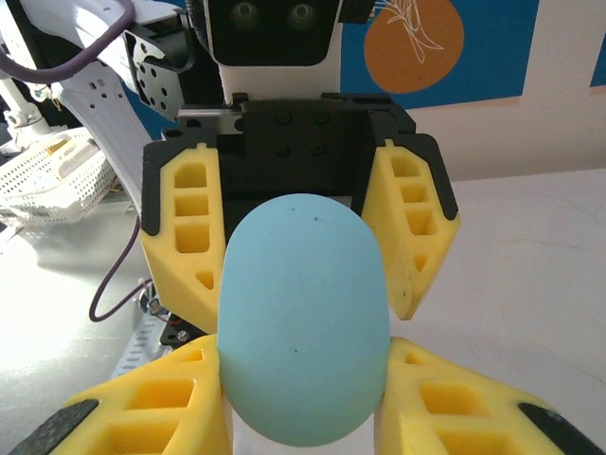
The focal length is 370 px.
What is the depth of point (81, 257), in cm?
69.8
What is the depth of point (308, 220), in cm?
9.0
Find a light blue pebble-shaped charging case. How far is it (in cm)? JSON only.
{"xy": [304, 313], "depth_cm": 8.2}
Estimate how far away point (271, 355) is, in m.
0.080
